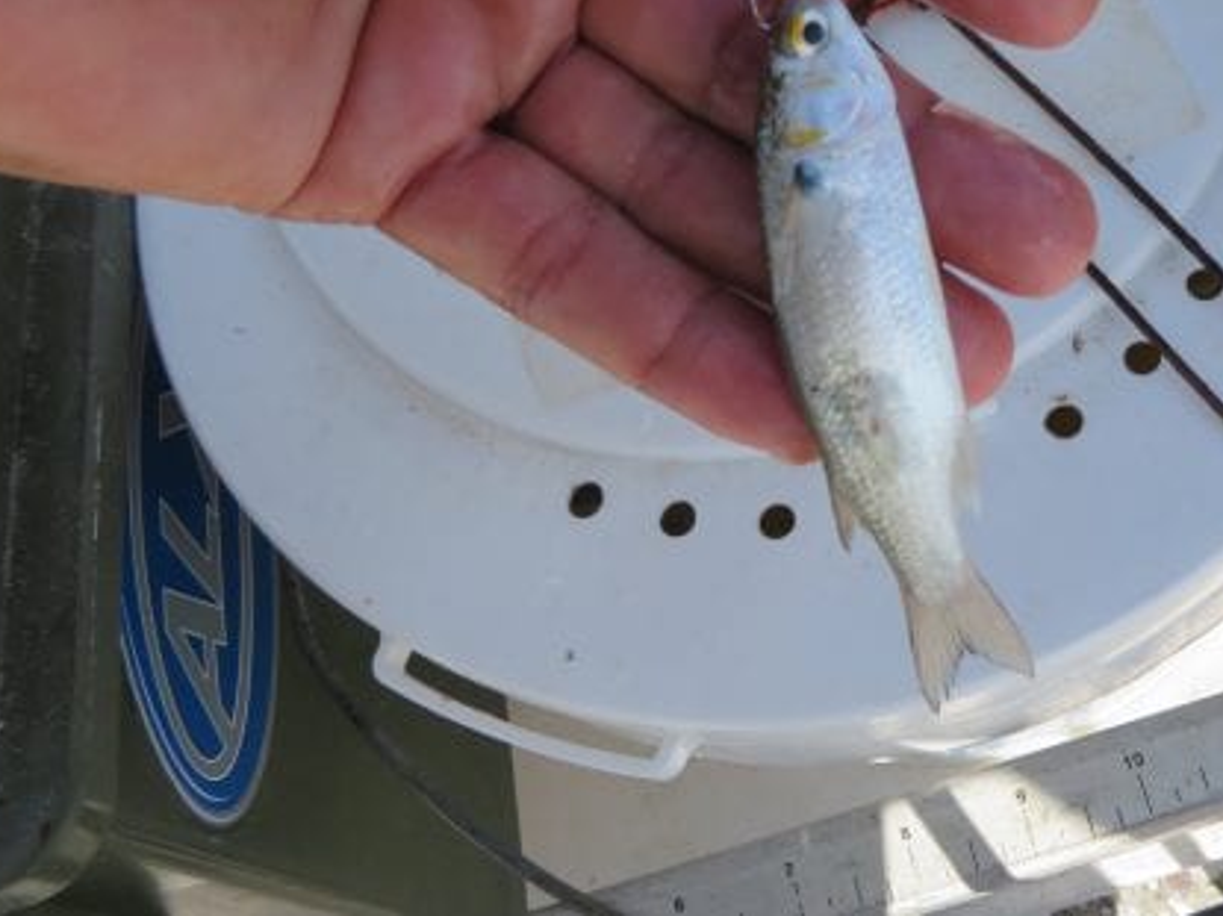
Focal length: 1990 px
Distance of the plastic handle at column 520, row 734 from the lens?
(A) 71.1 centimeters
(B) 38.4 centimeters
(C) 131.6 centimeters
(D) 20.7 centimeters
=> (B) 38.4 centimeters
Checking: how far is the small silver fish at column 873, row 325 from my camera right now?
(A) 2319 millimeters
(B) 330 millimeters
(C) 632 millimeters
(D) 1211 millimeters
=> (B) 330 millimeters
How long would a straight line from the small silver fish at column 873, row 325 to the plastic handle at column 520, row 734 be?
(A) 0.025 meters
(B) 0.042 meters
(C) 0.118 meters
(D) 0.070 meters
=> (C) 0.118 meters
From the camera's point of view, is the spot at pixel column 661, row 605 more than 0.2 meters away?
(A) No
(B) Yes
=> (B) Yes
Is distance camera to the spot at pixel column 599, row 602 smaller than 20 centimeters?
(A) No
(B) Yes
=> (A) No
